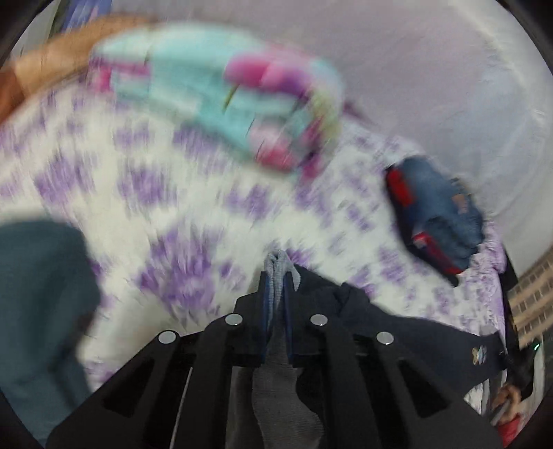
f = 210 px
* **the surface at 293,313 distance from viewpoint (cm):** 8.6
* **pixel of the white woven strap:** white woven strap not visible
* **measured depth of the bed at 155,214 (cm):** 14.0
* **viewer distance to the surface at 260,375 (cm):** 9.9
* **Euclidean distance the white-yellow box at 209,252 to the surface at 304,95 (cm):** no white-yellow box in this image
